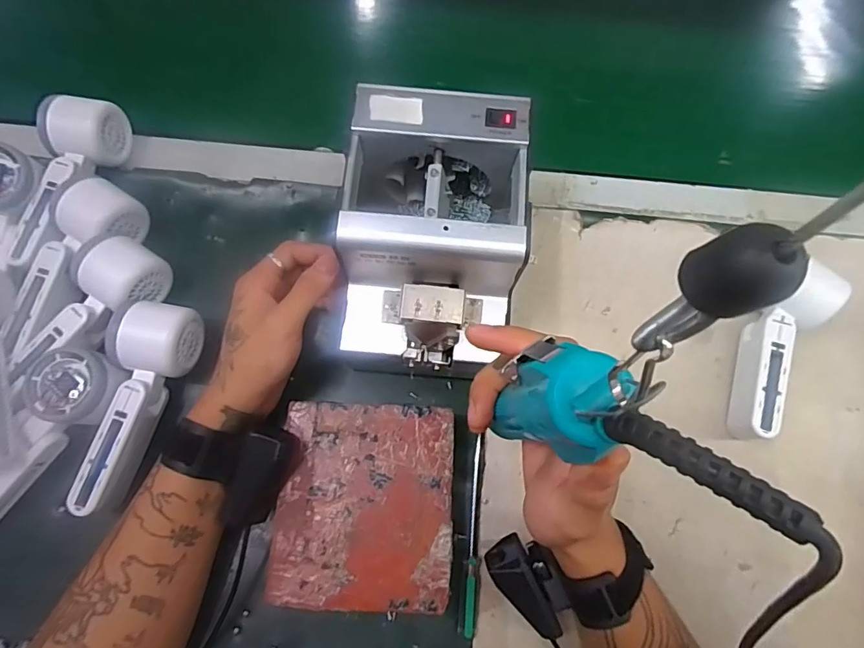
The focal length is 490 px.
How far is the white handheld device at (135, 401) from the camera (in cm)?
38.8
